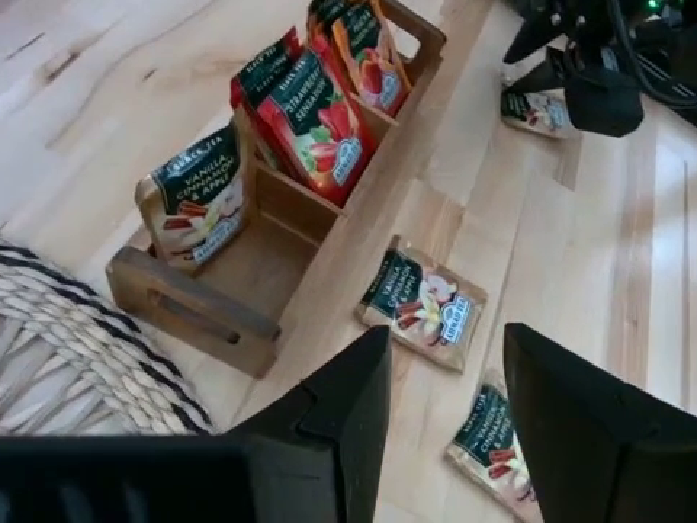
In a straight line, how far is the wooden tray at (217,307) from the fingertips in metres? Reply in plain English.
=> I'd put it at 0.111 meters.
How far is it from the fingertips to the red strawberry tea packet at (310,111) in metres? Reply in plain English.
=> I estimate 0.176 meters.
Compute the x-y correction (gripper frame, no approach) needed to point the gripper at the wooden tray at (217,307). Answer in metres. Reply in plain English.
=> Go 0.084 meters left and 0.022 meters down.
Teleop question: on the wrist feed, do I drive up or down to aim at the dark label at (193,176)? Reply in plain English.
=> Up, as the camera sees it.
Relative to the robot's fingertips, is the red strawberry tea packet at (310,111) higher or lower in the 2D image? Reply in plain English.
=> The red strawberry tea packet at (310,111) is higher in the 2D image.
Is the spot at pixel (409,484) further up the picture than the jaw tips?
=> No.
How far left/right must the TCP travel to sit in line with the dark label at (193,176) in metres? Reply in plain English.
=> From here, 0.097 meters left.
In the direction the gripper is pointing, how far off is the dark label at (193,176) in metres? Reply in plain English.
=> 0.093 meters in the pointing direction.
